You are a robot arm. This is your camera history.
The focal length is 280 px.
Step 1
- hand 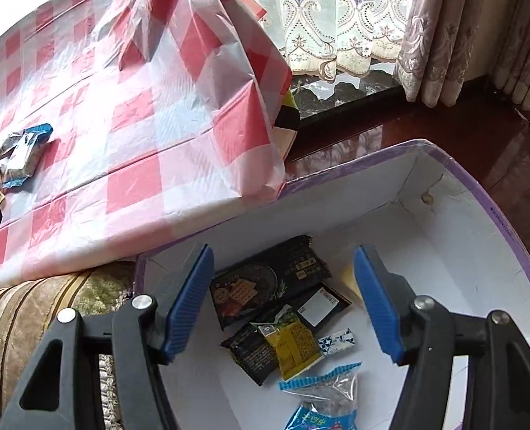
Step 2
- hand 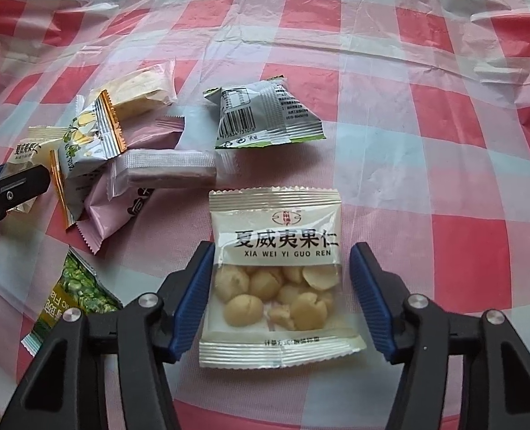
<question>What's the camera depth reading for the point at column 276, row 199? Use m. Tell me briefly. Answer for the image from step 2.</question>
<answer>It's about 0.129 metres away.</answer>
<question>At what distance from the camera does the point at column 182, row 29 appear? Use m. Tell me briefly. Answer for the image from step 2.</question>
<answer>Estimated at 0.217 metres.</answer>
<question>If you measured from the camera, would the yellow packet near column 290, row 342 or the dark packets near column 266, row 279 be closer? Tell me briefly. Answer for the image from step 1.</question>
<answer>Going with the yellow packet.</answer>
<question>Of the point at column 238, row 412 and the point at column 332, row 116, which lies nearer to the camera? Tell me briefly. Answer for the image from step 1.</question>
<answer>That would be the point at column 238, row 412.</answer>
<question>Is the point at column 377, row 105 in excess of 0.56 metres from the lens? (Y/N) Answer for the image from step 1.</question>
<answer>Y</answer>
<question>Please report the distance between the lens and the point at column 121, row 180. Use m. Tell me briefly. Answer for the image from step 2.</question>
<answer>Its depth is about 0.119 metres.</answer>
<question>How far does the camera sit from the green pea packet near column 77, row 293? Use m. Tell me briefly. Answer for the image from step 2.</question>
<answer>0.106 metres or so.</answer>
